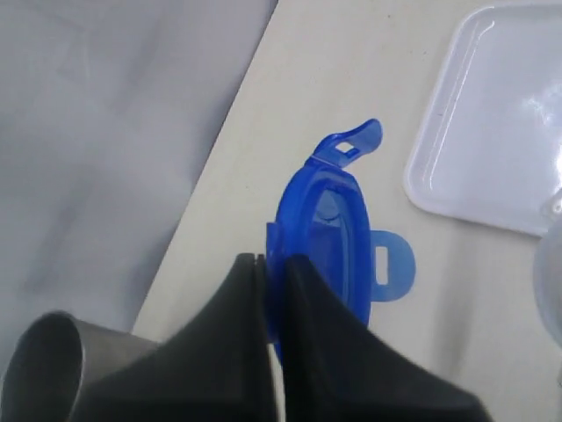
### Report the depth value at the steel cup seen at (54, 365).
I'd estimate 32.6 cm.

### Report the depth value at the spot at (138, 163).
I'd estimate 44.3 cm.

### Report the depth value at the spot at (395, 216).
I'd estimate 35.2 cm.

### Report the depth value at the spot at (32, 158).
I'd estimate 36.9 cm.

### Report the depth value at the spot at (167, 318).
I'd estimate 44.4 cm.

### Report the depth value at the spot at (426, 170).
I'd estimate 35.1 cm.

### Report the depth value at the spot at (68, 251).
It's about 40.5 cm away.

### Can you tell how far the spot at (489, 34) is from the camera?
It's 36.9 cm away.

